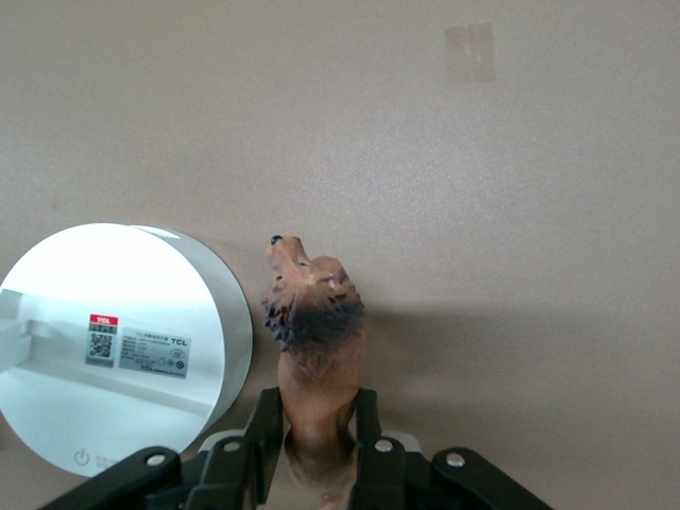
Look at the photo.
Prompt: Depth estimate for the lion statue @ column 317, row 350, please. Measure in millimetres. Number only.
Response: 132

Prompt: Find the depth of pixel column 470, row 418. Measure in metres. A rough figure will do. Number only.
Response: 0.20

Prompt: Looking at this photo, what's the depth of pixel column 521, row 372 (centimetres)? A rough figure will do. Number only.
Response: 20

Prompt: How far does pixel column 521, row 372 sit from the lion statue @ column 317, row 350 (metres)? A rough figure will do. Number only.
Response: 0.12

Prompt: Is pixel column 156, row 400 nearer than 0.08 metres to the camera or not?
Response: no

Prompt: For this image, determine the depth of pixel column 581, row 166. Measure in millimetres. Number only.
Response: 195

